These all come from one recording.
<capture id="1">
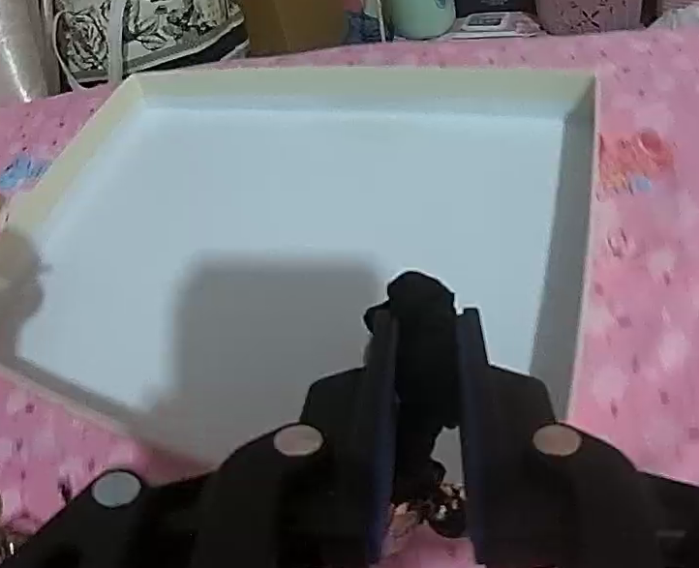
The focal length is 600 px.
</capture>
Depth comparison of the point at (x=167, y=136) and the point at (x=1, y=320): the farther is the point at (x=167, y=136).
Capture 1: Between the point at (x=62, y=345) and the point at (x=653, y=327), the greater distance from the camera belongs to the point at (x=62, y=345).
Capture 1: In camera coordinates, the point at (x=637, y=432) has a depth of 21 cm.
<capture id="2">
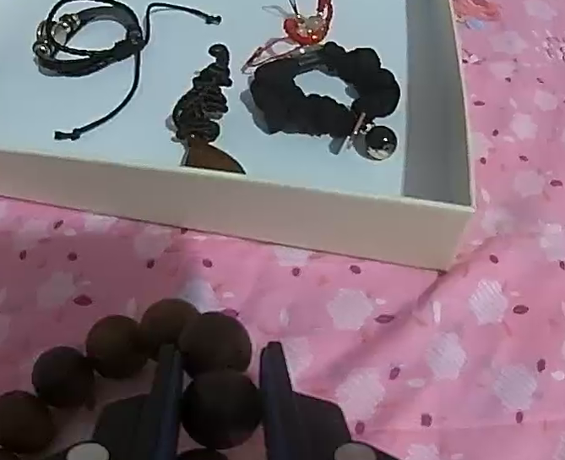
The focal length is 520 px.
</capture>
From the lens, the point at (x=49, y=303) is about 17 cm away.
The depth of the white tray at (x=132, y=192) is 18 cm.
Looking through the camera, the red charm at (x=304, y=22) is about 26 cm away.
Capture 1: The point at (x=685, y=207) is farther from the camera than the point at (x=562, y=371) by 4 cm.
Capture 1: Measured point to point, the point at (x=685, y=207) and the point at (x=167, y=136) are 33 cm apart.
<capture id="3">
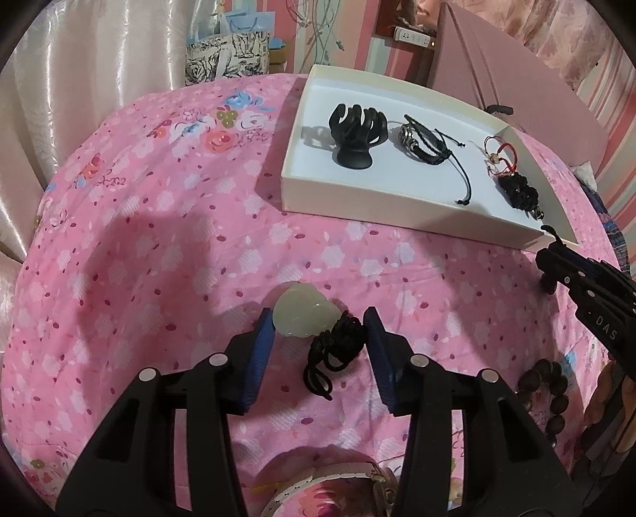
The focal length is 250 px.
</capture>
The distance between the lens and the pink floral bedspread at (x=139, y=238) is 14 cm.
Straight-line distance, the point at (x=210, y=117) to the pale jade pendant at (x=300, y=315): 20 cm.
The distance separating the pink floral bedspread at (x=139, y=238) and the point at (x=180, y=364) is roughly 9 cm.
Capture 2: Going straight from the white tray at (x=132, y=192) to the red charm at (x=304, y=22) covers 14 cm.
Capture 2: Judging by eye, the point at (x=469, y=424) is 14 cm from the camera.
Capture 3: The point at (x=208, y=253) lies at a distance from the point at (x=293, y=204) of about 6 cm.
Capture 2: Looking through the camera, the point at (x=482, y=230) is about 19 cm away.
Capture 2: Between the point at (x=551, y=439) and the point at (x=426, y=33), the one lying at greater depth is the point at (x=426, y=33).
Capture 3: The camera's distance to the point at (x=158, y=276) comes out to 12 cm.
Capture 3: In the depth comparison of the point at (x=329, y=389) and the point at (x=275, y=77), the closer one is the point at (x=329, y=389).
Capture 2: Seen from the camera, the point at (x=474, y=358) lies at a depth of 16 cm.
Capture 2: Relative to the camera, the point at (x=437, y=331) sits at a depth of 16 cm.
